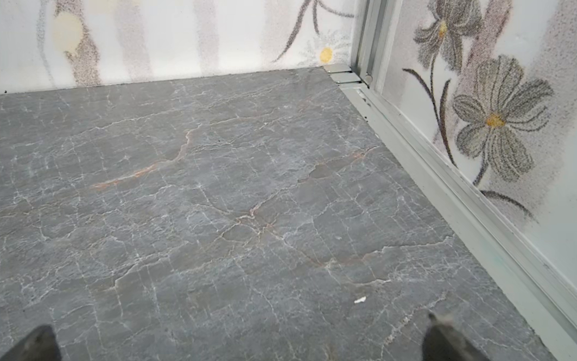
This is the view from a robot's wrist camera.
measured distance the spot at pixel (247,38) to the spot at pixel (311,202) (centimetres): 28
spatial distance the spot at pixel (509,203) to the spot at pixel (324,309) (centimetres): 23
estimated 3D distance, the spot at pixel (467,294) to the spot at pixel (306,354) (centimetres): 11
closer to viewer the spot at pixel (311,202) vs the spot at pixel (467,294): spot at pixel (467,294)
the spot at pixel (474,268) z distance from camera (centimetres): 28
